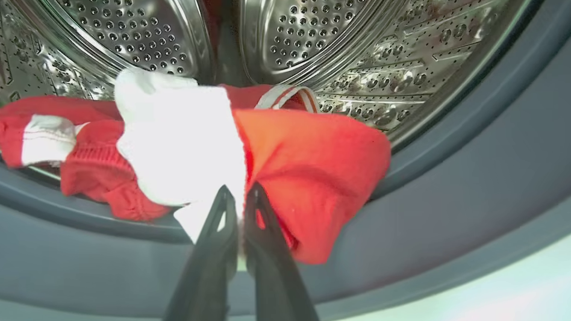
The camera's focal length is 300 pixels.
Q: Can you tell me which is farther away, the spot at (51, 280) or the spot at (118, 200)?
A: spot at (118, 200)
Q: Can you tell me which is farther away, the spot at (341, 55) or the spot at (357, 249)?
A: spot at (341, 55)
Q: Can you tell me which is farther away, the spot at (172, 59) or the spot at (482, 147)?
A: spot at (172, 59)
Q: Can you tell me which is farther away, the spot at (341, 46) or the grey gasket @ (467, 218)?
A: spot at (341, 46)
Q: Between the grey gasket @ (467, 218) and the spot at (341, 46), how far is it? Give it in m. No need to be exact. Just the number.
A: 0.35
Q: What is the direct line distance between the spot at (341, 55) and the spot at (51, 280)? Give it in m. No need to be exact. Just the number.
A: 0.41
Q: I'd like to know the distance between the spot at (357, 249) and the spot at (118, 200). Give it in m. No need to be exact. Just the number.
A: 0.13
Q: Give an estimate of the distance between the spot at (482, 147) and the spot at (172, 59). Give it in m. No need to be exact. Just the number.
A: 0.41
